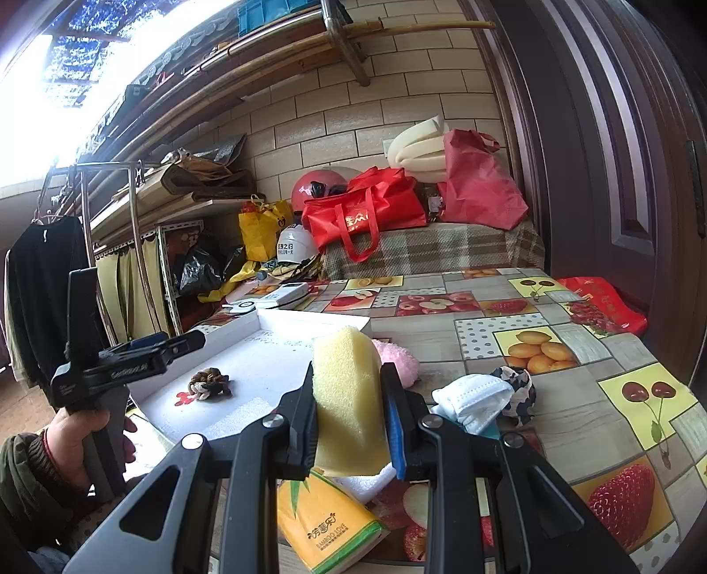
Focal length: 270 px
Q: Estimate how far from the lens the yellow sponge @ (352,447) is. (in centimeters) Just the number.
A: 8.3
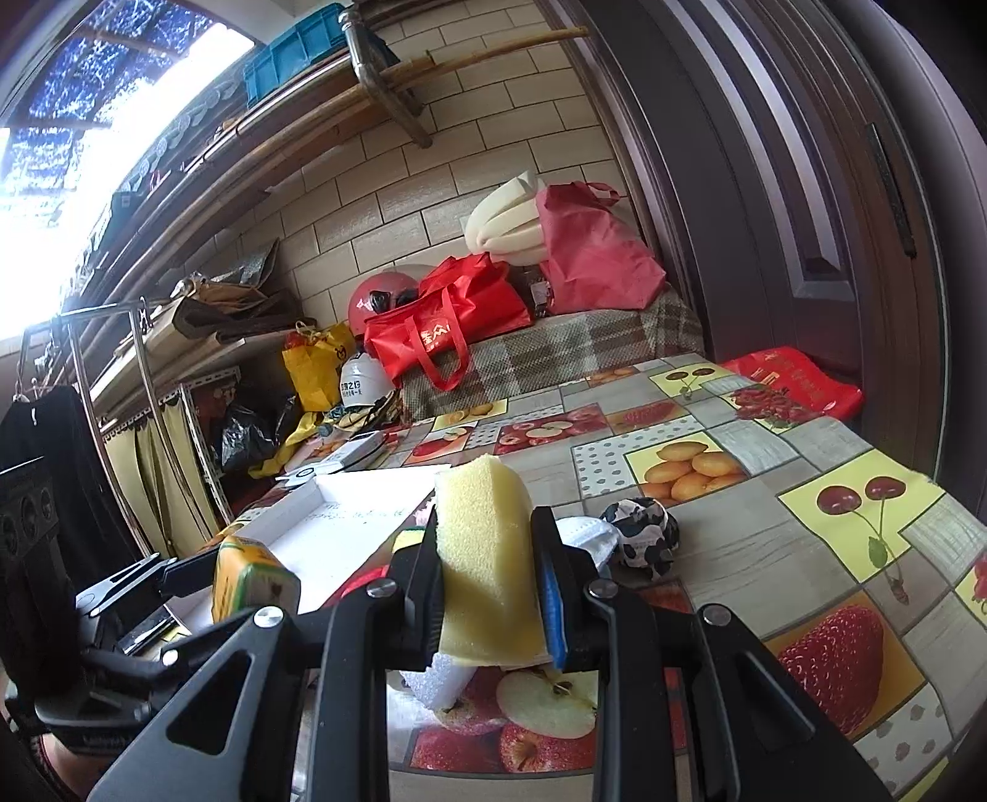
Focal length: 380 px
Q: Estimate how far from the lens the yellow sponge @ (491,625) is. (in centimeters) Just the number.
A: 8.4
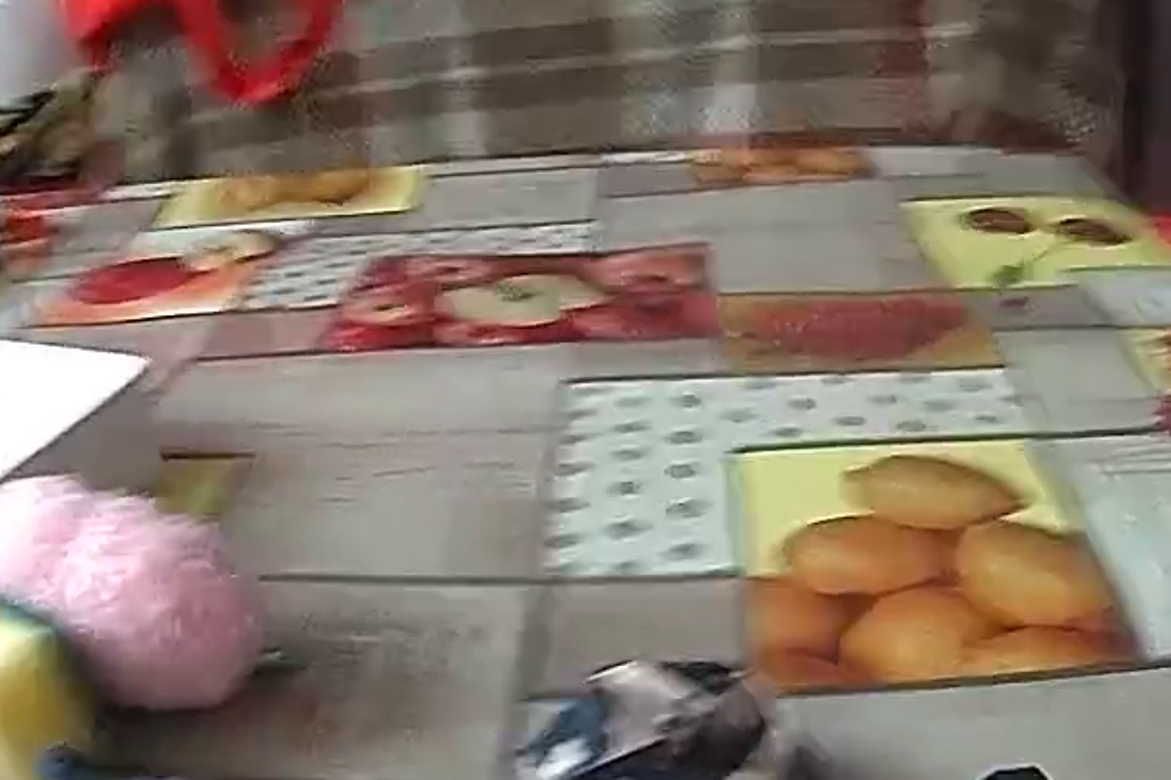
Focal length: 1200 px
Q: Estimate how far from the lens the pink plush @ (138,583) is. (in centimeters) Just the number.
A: 25.5
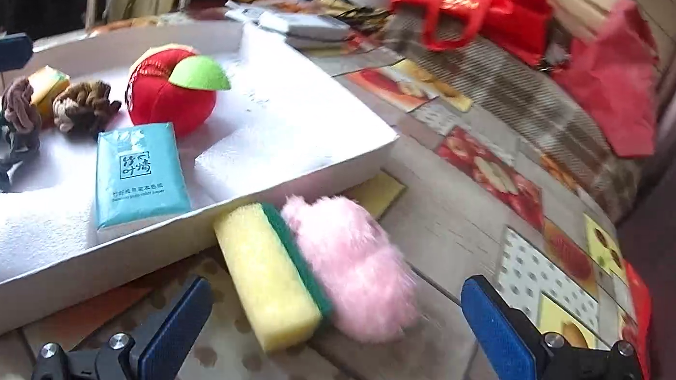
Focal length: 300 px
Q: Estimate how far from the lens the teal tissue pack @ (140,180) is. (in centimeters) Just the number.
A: 12.3
